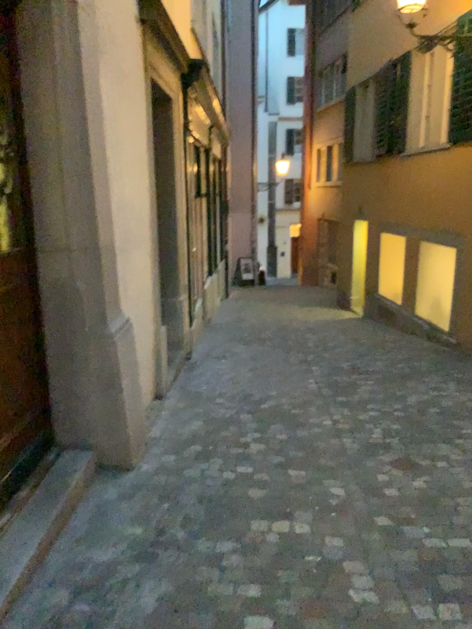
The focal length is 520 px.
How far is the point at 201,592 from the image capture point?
1.98 meters

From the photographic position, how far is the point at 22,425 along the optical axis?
2535mm

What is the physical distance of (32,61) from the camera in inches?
97.7

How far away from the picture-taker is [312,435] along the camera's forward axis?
3693 millimetres

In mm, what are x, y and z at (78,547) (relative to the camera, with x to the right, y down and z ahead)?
(-664, 1022, 2230)

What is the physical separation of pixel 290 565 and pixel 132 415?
1.28m

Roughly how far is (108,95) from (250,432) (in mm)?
2409

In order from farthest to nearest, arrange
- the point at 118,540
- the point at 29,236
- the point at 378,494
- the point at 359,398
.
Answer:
the point at 359,398 > the point at 378,494 > the point at 29,236 > the point at 118,540

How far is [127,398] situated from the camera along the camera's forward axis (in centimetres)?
301

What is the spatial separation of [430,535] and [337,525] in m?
0.42

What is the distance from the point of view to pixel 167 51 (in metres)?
4.40

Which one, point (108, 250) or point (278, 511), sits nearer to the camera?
point (278, 511)

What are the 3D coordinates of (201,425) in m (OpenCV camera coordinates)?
(-0.24, 0.85, 3.81)

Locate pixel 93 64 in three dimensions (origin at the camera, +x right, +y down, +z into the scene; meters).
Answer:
(-0.72, -1.24, 2.67)

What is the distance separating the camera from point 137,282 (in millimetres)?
3707

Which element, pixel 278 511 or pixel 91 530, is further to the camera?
pixel 278 511

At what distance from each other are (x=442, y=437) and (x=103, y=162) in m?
2.88

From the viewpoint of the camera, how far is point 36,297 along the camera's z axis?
266 cm

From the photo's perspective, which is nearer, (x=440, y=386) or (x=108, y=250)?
(x=108, y=250)

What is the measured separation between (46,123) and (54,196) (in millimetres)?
351

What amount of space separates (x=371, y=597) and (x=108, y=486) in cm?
143

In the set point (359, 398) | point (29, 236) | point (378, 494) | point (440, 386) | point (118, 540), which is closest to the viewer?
point (118, 540)

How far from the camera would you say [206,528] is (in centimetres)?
242
